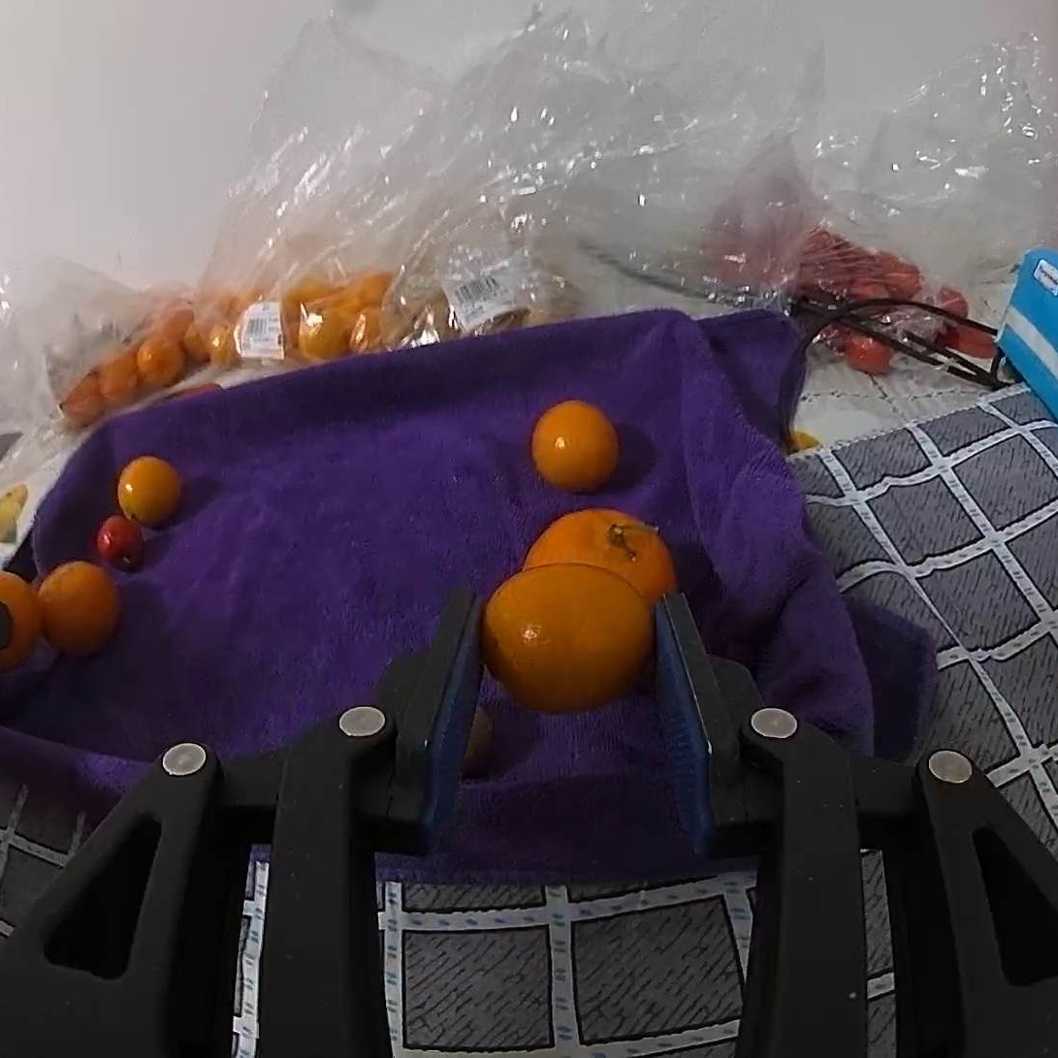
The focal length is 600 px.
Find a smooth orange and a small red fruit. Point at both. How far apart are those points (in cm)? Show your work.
Smooth orange: pixel (564, 630), depth ≈ 10.2 cm
Small red fruit: pixel (122, 543), depth ≈ 21.4 cm
Offset across the image ≈ 20.2 cm
Depth offset = 21.4 − 10.2 = 11.2 cm
Distance = √(offset across the image² + depth offset²) = √(20.2² + 11.2²) = 23.1 cm
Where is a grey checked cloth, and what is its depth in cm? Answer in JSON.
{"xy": [1028, 609], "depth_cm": 14.7}
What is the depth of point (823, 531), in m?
0.19
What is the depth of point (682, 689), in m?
0.09
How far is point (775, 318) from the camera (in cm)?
27.2
